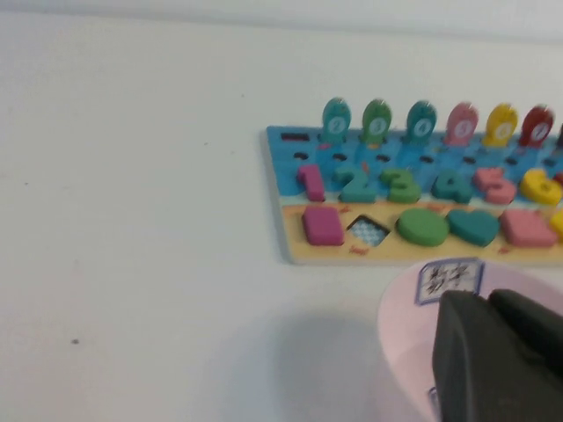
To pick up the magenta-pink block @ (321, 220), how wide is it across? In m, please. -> 0.026 m.
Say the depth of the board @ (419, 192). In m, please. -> 0.409 m.
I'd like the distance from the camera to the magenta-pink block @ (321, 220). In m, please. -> 0.372 m.
